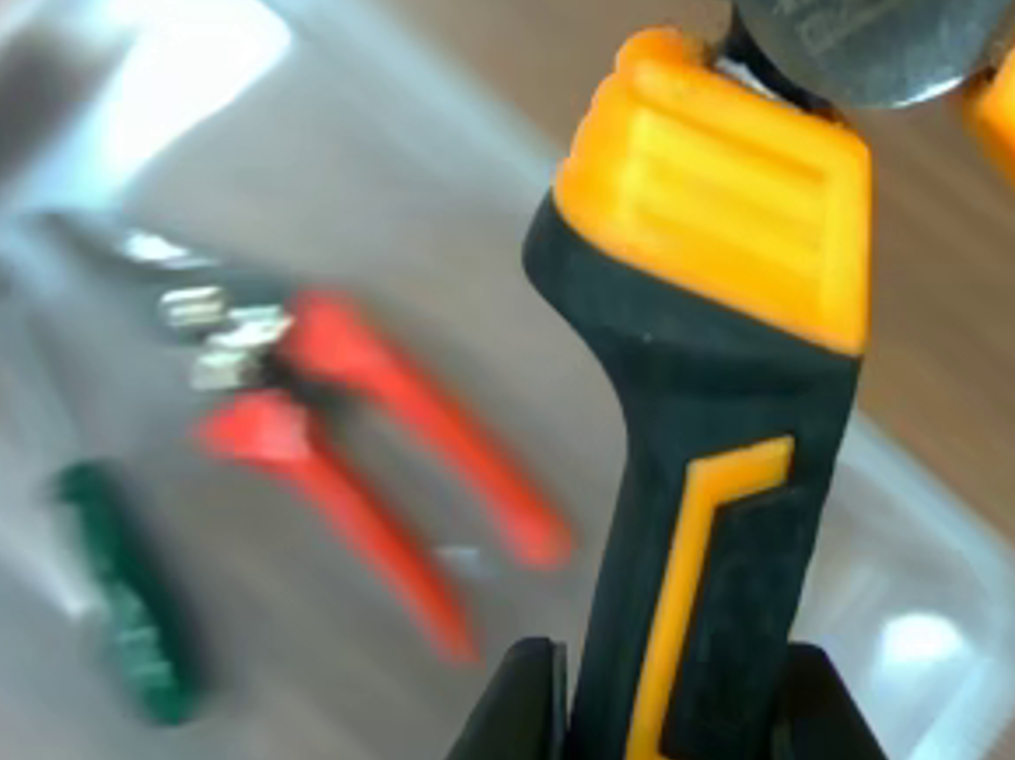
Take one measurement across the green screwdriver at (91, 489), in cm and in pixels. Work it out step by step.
Physical size ≈ 12.6 cm
Edges: (20, 289), (174, 722)
Apparent size = √((174 - 20)² + (722 - 289)²) = 460 px
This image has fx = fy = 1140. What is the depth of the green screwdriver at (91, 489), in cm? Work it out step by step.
Distance from the camera = focal length · physical size / apparent size = 1140 · 12.6 / 460 = 31.2 cm
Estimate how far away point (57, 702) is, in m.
0.309
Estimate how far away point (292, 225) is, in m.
0.322
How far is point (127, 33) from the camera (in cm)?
32.4
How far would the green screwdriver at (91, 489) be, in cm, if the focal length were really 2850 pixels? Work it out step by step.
Distance from the camera = focal length · physical size / apparent size = 2850 · 12.6 / 460 = 78.1 cm
